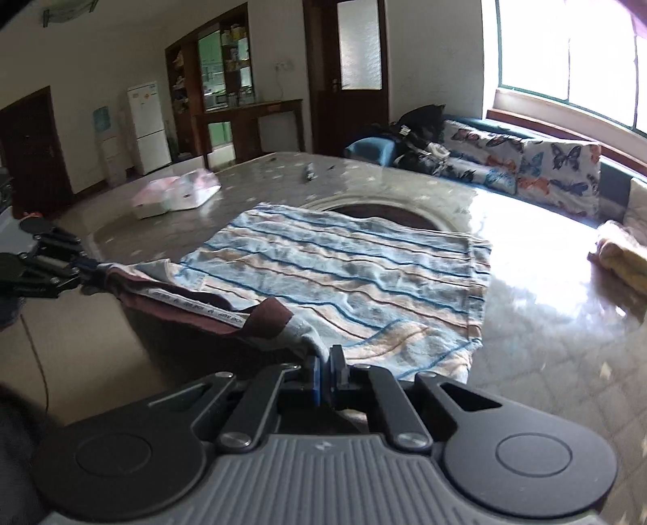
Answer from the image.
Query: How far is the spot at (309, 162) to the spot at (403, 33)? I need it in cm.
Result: 186
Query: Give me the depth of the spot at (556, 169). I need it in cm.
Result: 134
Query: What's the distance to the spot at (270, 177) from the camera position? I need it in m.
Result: 0.74
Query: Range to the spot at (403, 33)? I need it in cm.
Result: 166
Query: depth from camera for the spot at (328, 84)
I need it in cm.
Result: 255
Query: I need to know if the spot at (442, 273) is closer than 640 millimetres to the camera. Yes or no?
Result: Yes
